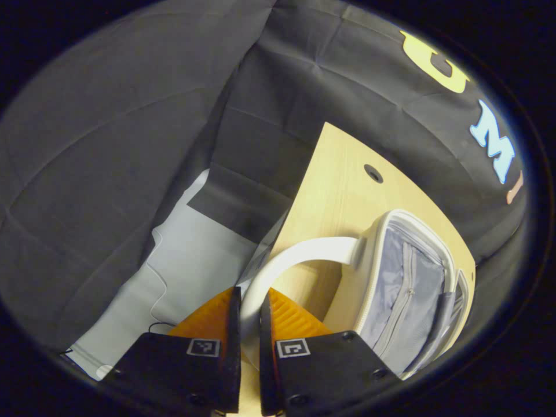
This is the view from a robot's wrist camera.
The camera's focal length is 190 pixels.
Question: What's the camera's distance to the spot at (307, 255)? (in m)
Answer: 0.135m

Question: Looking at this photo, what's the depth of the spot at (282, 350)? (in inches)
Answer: 2.1in

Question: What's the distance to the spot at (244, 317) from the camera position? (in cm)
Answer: 9.3cm

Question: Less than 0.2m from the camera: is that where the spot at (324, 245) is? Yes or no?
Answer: yes

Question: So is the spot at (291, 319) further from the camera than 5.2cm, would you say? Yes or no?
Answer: yes

